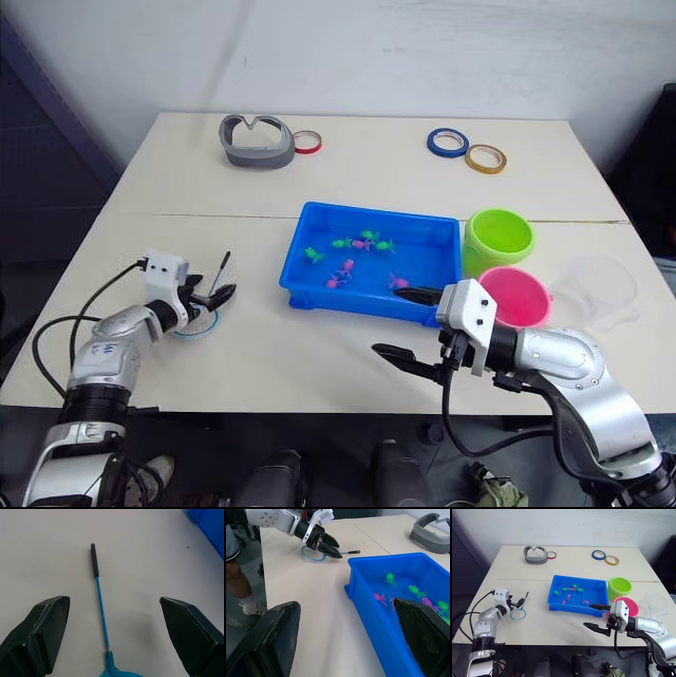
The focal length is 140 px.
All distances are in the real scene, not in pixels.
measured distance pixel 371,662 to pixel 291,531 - 350 millimeters
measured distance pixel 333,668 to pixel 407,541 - 565 millimeters
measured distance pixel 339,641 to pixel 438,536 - 531 millimeters
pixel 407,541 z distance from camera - 565 millimeters
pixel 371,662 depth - 228 millimeters
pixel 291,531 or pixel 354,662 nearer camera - pixel 354,662
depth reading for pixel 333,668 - 221 millimeters
